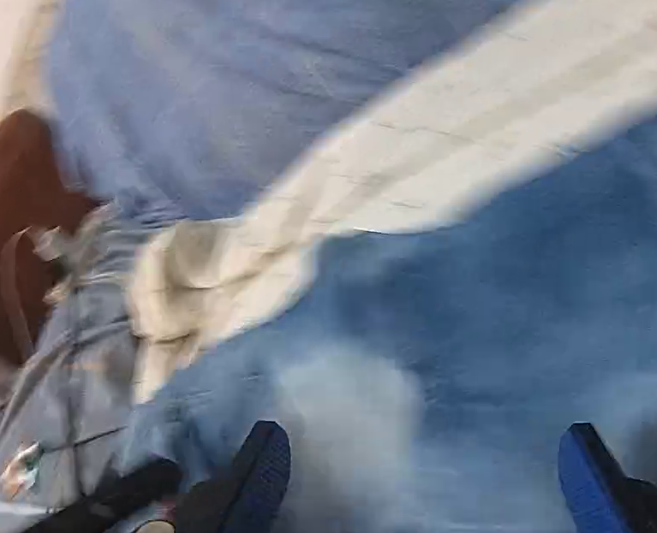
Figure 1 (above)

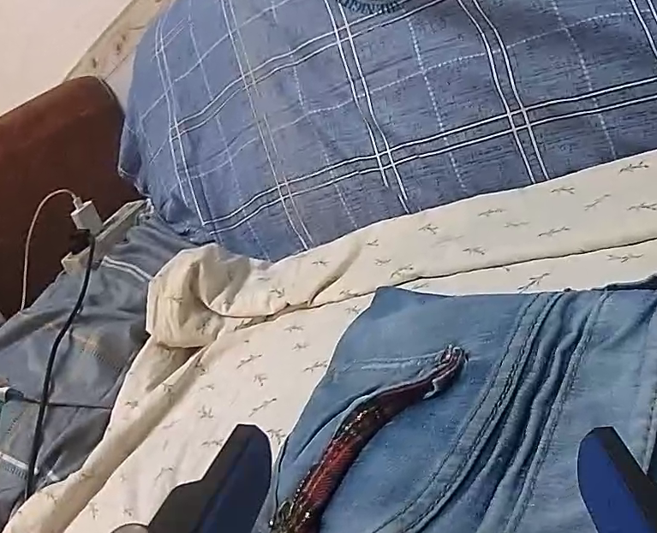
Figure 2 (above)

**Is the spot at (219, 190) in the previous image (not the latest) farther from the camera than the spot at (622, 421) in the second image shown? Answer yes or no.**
Yes.

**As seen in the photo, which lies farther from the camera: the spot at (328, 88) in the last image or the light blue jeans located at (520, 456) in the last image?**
spot at (328, 88) in the last image

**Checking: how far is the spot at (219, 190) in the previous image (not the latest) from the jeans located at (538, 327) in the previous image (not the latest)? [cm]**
52.3

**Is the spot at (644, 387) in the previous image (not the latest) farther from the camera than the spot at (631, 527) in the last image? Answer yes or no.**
Yes.

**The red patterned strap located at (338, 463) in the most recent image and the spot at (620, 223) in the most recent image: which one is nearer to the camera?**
red patterned strap located at (338, 463) in the most recent image

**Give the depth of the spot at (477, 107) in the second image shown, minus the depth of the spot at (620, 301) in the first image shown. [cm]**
33.3

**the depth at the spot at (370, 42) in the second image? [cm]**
54.2

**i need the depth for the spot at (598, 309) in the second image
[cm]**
19.6

